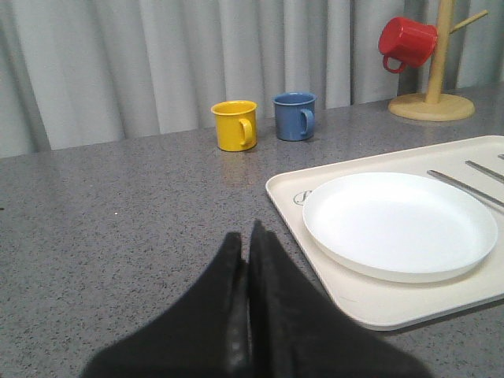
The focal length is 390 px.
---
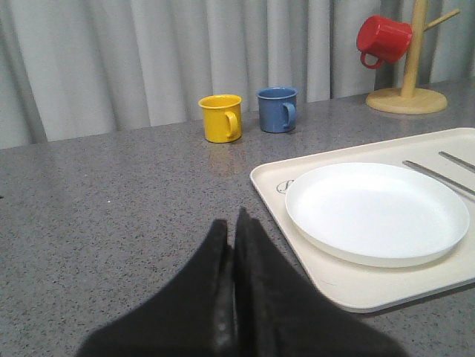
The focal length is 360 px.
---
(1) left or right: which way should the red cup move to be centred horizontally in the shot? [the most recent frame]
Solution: left
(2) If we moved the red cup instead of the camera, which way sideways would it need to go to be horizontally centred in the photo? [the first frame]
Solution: left
